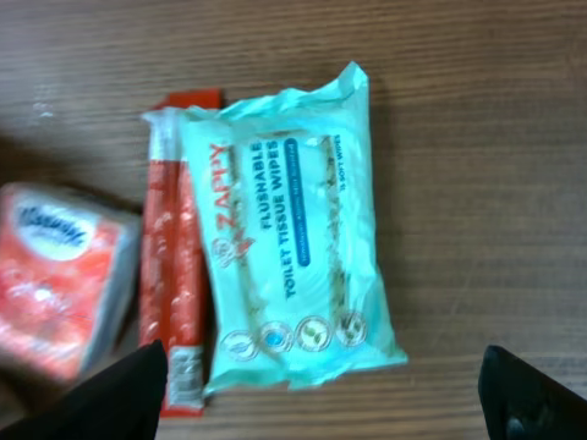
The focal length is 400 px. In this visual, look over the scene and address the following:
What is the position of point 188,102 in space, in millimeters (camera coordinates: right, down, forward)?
(-45, -52, 178)

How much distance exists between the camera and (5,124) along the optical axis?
0.645ft

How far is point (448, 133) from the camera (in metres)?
0.172

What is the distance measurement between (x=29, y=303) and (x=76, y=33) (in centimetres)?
12.3

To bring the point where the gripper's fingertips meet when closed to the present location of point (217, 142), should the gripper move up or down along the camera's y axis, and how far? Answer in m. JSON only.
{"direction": "up", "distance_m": 0.064}

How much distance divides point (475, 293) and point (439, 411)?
5.9 centimetres

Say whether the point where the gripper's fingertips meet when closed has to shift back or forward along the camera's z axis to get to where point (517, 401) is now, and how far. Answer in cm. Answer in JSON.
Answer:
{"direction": "back", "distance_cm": 2.1}

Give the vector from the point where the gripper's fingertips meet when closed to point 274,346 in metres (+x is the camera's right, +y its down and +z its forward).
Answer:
(-0.014, 0.015, 0.062)

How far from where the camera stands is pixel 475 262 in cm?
17.5

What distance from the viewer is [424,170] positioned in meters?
0.174

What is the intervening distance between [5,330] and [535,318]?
0.759ft

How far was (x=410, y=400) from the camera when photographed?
0.184 m

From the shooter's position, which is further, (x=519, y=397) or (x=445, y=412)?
(x=445, y=412)

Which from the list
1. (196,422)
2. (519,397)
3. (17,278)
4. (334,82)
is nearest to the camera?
(519,397)

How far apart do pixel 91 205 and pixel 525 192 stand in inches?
7.45

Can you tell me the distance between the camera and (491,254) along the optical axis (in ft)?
0.570

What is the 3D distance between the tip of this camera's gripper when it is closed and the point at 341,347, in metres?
0.062

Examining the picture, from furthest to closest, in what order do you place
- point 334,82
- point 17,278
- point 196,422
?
point 196,422 > point 17,278 > point 334,82

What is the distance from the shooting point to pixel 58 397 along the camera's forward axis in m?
0.205

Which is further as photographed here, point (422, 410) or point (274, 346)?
point (422, 410)

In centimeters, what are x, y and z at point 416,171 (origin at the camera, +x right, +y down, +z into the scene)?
(5.6, -2.2, 17.5)

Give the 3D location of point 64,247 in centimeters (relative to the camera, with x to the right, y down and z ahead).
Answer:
(-9.3, 1.1, 16.8)

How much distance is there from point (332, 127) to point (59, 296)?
0.433 ft

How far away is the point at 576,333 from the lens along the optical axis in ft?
0.563

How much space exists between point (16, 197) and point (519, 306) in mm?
222

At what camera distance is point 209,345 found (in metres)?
0.191

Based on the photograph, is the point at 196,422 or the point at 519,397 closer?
the point at 519,397
